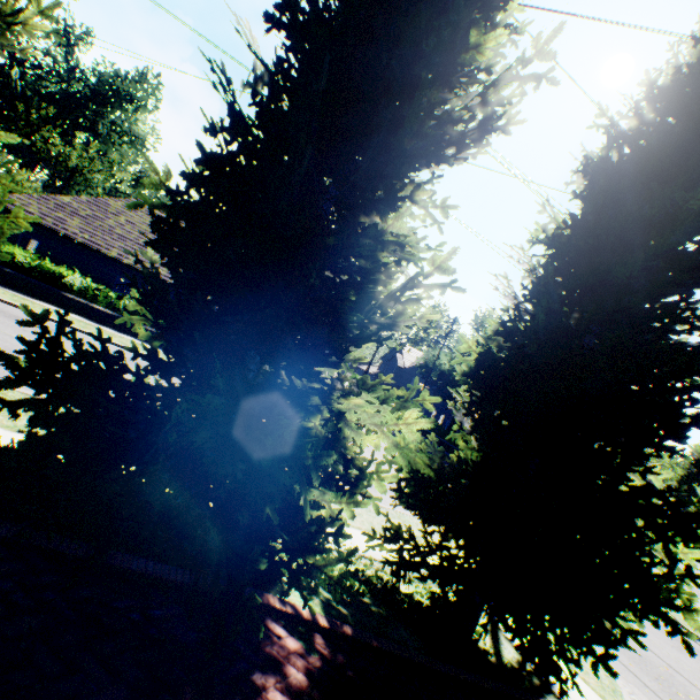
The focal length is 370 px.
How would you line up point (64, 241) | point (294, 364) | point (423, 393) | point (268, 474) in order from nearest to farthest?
point (268, 474) → point (294, 364) → point (423, 393) → point (64, 241)

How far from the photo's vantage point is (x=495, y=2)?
473cm

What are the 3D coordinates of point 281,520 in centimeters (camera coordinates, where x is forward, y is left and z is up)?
(408, 77, -189)

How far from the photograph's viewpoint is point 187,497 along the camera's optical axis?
4372 mm

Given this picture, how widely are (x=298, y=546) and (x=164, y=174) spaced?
188 inches

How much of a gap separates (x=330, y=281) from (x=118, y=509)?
3.23 meters

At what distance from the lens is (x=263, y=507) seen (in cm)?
348

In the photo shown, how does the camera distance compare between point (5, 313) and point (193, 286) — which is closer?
point (193, 286)

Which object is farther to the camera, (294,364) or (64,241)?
(64,241)

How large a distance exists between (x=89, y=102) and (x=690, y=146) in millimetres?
85431

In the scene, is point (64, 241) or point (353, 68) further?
point (64, 241)

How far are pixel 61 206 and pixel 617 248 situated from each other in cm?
2717

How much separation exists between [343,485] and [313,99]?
4383 millimetres

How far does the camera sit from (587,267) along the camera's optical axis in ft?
21.3

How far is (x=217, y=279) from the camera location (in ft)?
12.7

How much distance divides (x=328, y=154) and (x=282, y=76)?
3.74ft

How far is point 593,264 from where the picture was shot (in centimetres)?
646

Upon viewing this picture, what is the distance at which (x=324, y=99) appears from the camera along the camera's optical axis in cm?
420

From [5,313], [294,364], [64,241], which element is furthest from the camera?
[64,241]

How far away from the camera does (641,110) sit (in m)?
6.78

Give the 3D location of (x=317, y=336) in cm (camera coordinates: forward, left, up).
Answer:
(424, 37, 16)

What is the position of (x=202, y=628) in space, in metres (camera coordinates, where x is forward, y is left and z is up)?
(3.44, 1.38, -2.61)

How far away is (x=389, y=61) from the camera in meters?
3.87
